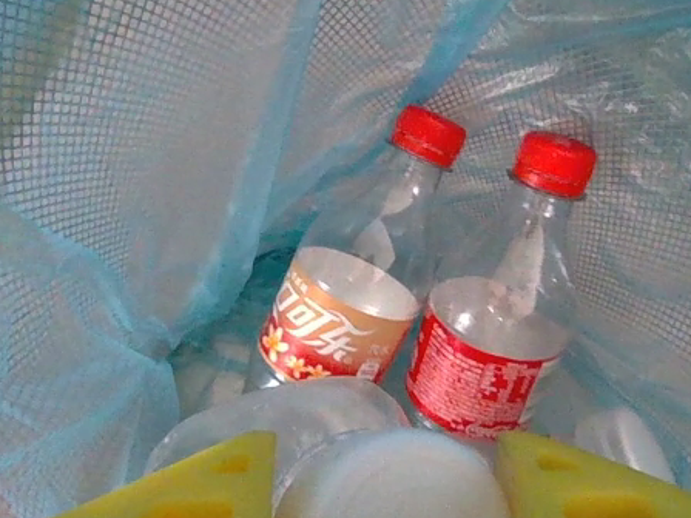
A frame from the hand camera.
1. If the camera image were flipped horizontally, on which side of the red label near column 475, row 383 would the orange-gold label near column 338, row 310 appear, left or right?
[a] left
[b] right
b
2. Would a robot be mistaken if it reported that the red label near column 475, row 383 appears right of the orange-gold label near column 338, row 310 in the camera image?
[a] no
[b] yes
a
